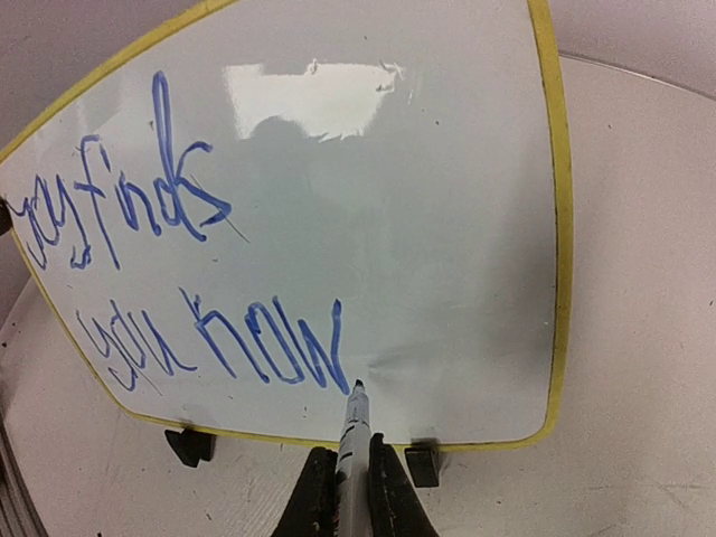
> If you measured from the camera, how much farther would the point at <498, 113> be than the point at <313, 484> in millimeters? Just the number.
26
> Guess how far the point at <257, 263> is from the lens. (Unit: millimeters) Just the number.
147
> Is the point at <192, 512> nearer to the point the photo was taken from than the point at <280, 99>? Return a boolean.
false
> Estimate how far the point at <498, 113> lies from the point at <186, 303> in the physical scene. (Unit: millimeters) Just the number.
152
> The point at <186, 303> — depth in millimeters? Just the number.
171
